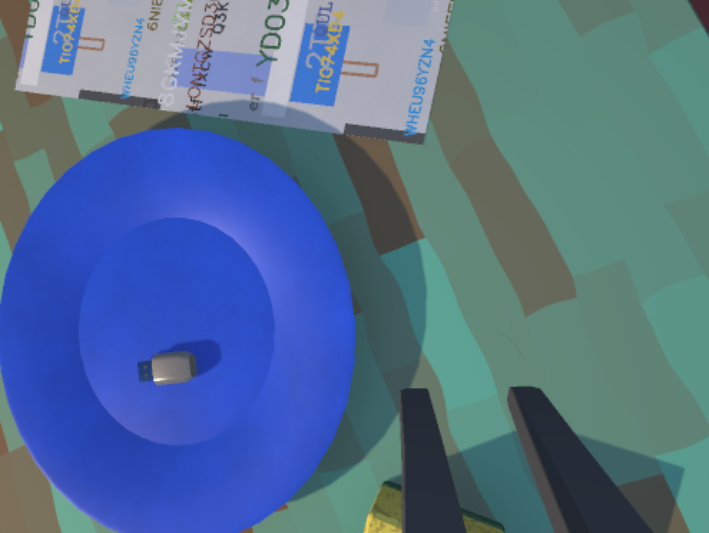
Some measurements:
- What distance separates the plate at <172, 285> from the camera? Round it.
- 0.28 m
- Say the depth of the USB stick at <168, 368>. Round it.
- 0.27 m
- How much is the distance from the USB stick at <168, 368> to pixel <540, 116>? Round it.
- 0.25 m
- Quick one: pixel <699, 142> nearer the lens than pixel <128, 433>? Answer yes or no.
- yes
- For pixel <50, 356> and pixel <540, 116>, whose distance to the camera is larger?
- pixel <50, 356>
